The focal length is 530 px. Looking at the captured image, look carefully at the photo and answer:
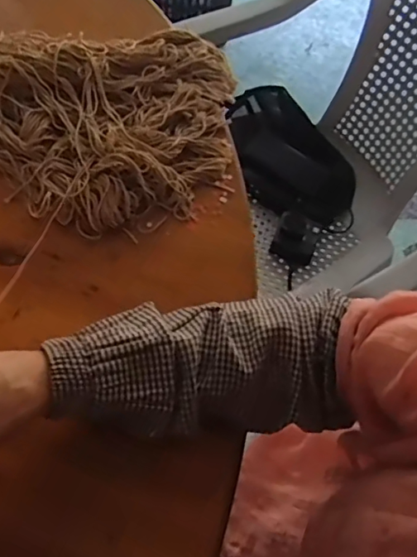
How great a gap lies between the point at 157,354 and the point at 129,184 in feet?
0.63

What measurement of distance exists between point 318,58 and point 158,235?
4.656 ft

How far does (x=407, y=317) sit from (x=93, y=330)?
0.22 meters

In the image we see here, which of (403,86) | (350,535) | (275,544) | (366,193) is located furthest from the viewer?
(366,193)

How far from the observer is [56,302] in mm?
461

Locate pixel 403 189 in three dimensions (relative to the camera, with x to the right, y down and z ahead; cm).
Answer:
(33.7, -15.6, 92.6)

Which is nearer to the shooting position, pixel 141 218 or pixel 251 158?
pixel 141 218

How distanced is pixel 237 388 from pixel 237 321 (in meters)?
0.05

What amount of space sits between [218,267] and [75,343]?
16.3 cm

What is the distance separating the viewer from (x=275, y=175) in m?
1.00

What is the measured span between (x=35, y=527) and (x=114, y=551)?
2.33 inches

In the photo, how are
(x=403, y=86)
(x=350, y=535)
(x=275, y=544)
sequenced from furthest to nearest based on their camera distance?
(x=403, y=86), (x=275, y=544), (x=350, y=535)

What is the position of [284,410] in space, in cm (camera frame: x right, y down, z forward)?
(5.5, 9.7, 39.7)

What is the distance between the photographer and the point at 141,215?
498 mm

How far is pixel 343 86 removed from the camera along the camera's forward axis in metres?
0.96

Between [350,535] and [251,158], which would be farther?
[251,158]

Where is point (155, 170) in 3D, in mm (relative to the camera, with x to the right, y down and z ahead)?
(-50, -102, 490)

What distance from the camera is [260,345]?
386 millimetres

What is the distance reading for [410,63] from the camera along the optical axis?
856 mm

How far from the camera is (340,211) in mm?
980

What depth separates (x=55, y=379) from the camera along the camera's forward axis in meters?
0.34

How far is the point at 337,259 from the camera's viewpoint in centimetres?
92.4

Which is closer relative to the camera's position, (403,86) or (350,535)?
(350,535)
